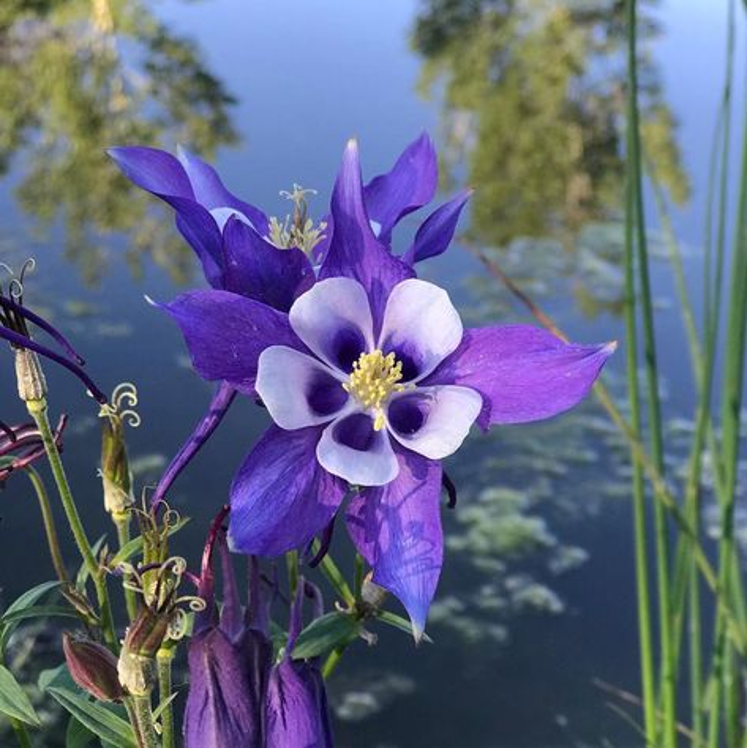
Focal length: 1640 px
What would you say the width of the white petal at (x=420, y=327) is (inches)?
0.5 in
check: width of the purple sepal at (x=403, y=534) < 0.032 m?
Yes
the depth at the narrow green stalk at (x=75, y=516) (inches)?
10.1 in
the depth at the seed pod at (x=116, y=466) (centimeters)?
27.2 cm
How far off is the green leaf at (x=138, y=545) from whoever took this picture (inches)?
10.9 in
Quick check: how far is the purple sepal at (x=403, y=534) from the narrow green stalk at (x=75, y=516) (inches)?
2.0 in
